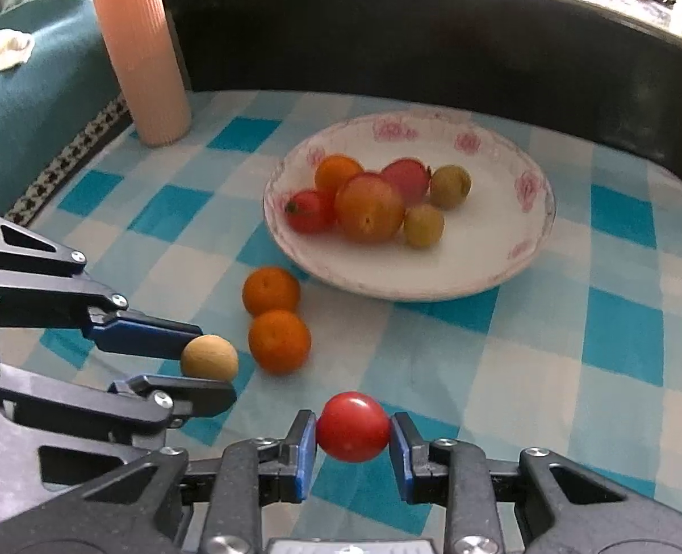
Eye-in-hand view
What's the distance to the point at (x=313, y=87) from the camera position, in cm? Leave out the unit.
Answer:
40.4
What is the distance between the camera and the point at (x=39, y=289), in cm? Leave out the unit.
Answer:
12.1
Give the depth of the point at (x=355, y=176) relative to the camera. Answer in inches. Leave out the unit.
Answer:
9.9
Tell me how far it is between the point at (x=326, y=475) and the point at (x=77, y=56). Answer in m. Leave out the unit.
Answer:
0.434
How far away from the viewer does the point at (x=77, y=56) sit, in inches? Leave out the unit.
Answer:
12.7
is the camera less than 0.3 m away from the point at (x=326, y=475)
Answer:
yes
